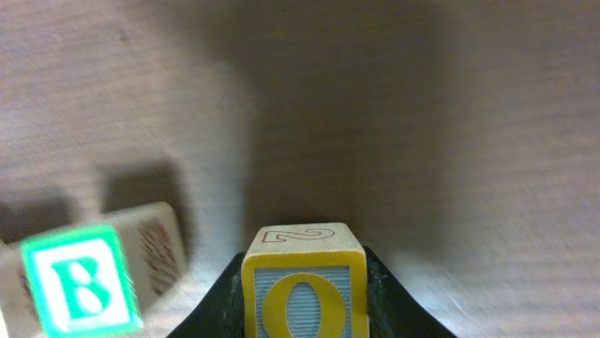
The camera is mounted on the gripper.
Q: Give me the depth of the point at 533,145.
A: 9.6 cm
Q: I'd like to know the distance between the point at 523,110 and the point at 257,172.
A: 8.8 cm
Q: Please report the distance between the lens and the point at 118,251.
A: 8.2 cm
Q: Tell me how far into the scene the point at 257,172 sits, measured from the camera.
A: 10.6 cm
Q: Tell me how far into the scene the point at 414,245 sits, measured from the camera.
A: 10.2 cm
Q: What's the camera's distance to the point at 252,319?
A: 7.4 cm
